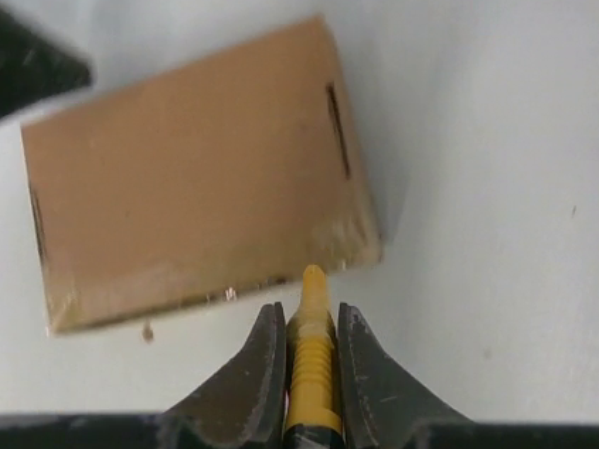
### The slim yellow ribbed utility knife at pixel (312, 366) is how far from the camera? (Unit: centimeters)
11 centimeters

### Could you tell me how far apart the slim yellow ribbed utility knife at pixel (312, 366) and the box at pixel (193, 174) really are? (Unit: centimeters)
22 centimeters

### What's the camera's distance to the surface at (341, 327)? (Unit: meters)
0.12 meters

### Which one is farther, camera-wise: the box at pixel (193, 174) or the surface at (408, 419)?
the box at pixel (193, 174)

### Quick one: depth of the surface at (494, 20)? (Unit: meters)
0.30 meters

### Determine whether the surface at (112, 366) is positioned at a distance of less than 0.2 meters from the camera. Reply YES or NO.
NO

